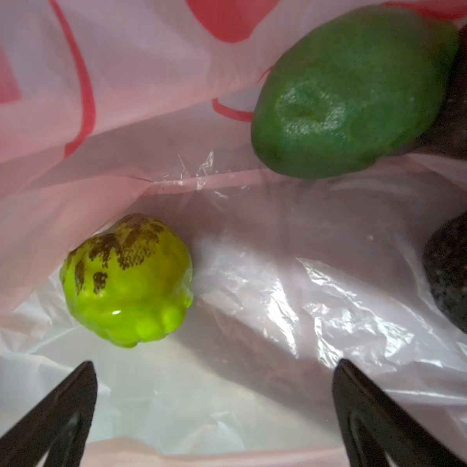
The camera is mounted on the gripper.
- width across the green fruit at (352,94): 62mm.
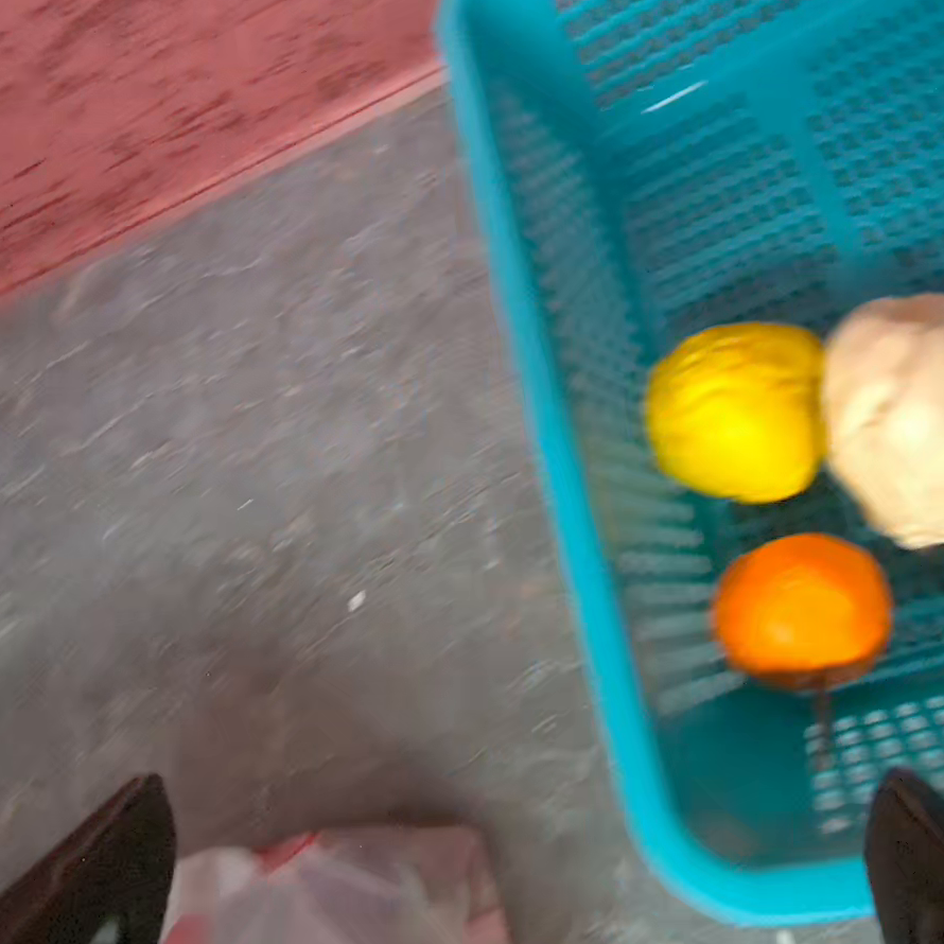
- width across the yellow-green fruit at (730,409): 63mm.
